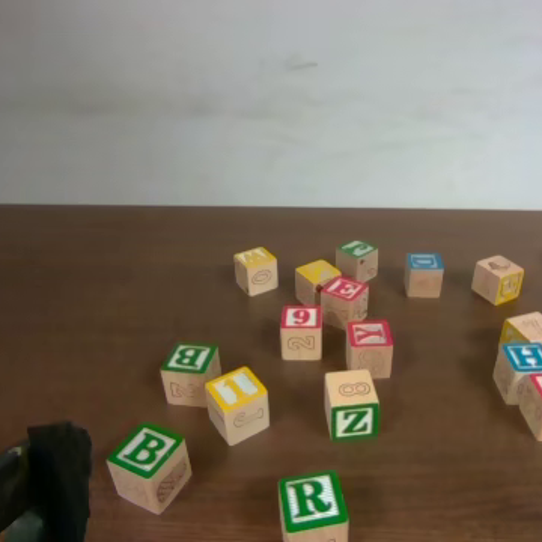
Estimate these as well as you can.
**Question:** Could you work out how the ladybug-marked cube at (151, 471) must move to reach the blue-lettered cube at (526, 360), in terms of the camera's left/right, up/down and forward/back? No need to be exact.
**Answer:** 9 inches right, 2 inches up and 3 inches forward

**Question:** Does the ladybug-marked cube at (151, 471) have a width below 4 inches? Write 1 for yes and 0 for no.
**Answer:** 1

